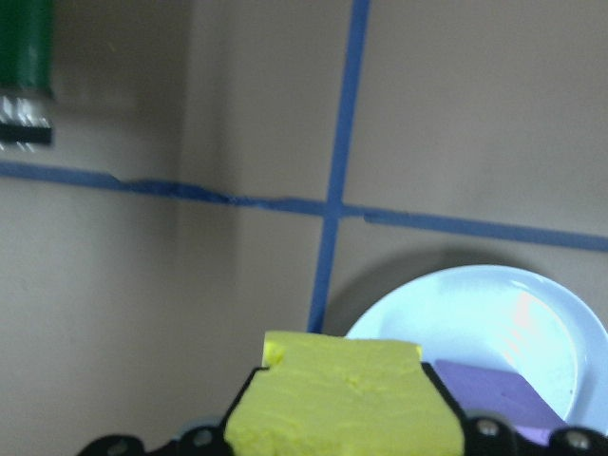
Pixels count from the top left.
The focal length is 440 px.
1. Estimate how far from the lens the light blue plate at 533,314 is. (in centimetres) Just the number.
28.5
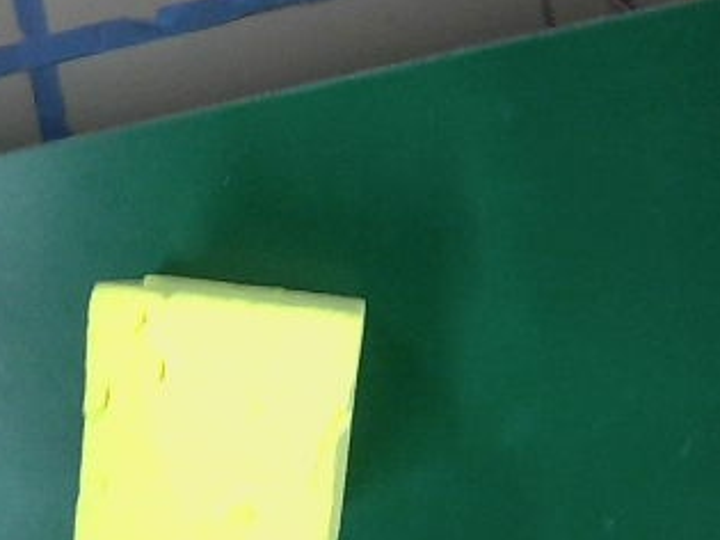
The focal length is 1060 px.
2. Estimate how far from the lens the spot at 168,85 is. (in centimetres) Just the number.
35.9
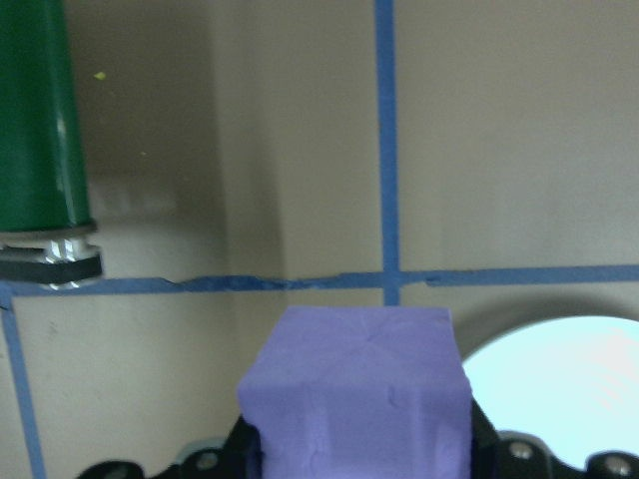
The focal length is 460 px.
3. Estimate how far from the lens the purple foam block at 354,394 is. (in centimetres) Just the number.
13.8
